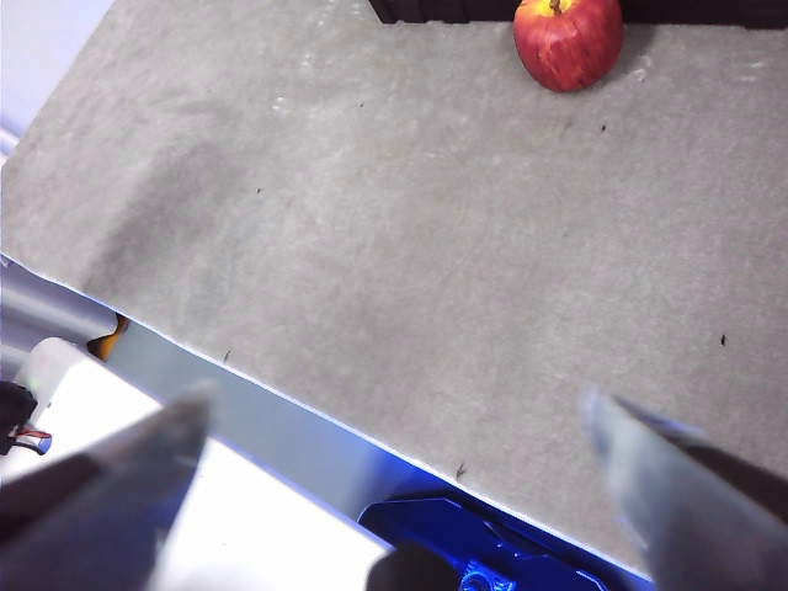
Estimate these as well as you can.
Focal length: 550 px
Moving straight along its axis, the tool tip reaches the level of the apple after 26.8 cm.
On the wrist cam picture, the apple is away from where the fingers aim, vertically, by 9.4 cm up.
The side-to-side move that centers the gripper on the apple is 10.4 cm right.
